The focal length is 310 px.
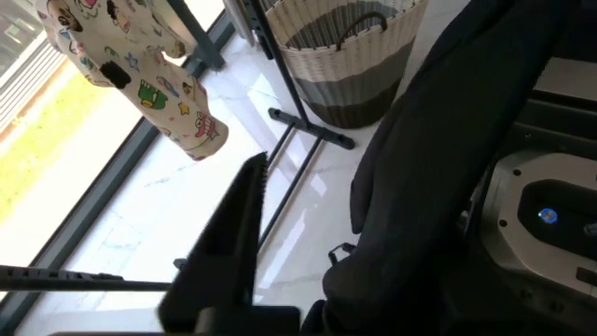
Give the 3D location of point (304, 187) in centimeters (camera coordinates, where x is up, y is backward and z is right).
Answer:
(-5.8, -96.1, 2.2)

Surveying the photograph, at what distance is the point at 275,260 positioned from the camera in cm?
90.3

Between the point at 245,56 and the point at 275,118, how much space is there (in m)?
0.342

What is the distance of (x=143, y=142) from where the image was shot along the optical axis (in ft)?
3.582

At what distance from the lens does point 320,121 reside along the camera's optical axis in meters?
1.032

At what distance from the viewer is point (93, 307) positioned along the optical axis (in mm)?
918

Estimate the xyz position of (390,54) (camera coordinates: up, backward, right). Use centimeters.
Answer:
(29.4, -78.0, 23.8)

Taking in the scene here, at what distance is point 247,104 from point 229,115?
0.260 feet

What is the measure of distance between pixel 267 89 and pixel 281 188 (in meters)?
0.389

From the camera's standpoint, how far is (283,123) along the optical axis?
1057mm

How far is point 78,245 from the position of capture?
1.014 m

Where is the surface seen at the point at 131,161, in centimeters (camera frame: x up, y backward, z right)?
(2.7, -107.4, -59.3)

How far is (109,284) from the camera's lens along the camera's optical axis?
58.9 cm

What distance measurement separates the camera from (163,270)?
0.935m

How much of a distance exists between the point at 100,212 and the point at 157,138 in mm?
320

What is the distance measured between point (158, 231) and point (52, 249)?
35.2 cm

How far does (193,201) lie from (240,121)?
0.318m

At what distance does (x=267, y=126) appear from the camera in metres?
1.058
